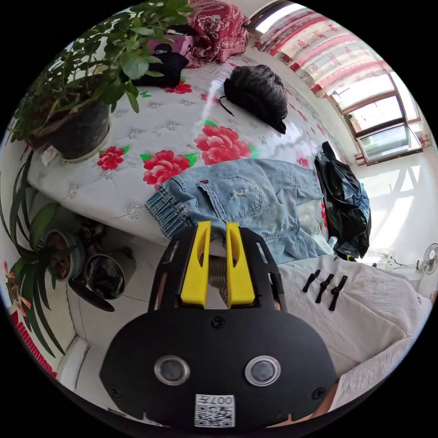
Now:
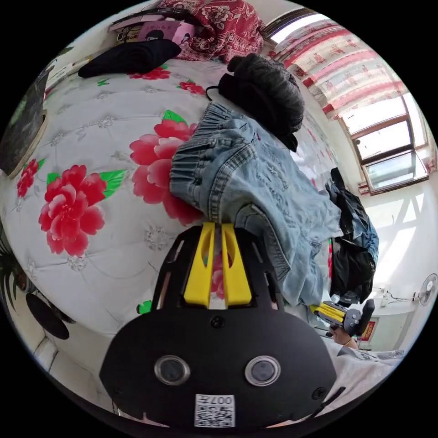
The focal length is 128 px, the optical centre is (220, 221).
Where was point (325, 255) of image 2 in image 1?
[317, 208]
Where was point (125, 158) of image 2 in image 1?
[193, 147]
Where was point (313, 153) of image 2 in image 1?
[303, 131]
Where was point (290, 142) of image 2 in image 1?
[280, 127]
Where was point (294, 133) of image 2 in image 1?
[283, 120]
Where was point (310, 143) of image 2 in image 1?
[300, 123]
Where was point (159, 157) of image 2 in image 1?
[210, 146]
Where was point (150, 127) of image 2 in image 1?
[199, 130]
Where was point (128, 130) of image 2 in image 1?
[188, 132]
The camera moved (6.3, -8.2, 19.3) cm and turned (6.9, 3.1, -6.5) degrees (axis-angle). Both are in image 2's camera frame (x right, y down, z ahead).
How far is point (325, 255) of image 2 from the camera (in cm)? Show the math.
Same point in image 1: (317, 208)
Lens distortion: too large to triangulate
Depth by eye ≈ 40.7 cm
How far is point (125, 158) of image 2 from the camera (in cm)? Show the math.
Same point in image 1: (193, 147)
Lens distortion: too large to triangulate
Depth by eye ≈ 13.7 cm
